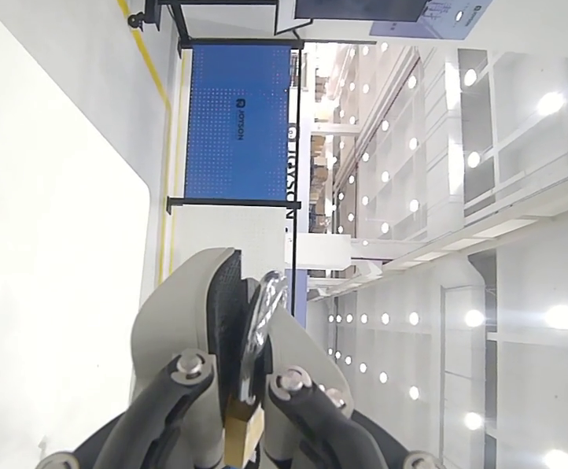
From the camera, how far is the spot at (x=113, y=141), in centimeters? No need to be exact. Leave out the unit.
208

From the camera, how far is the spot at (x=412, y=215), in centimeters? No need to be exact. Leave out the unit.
795

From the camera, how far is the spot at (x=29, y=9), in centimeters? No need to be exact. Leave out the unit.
133

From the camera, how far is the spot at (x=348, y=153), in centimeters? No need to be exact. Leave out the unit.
906

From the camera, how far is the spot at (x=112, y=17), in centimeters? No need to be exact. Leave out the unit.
201

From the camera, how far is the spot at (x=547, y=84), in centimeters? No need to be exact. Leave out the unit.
536

